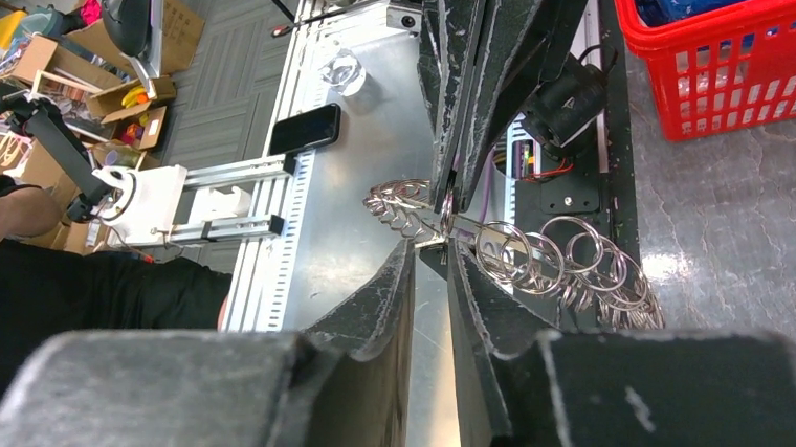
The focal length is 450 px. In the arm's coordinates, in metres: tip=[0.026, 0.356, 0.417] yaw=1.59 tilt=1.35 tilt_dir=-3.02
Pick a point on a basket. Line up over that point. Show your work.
Basket: at (773, 59)
Spot straight below the gripper: (586, 357)
Error right in the picture ≈ 0.199 m
Error up in the picture ≈ 0.210 m
Picture right, in the arm's axes = (cos(yaw), sin(yaw)) = (cos(1.59), sin(1.59)) = (-0.019, 1.000)
Picture up, in the arm's axes = (-sin(yaw), cos(yaw)) = (-1.000, -0.019)
Move = error right × picture right + error up × picture up = 0.199 × (-0.019, 1.000) + 0.210 × (-1.000, -0.019) = (-0.214, 0.195) m
New position = tip + move = (0.026, 0.356) + (-0.214, 0.195) = (-0.188, 0.551) m
Length of the move = √((-0.214)² + 0.195²) = 0.290 m
Lined up to begin with (within 0.02 m)? 0.290 ≥ 0.02, so no
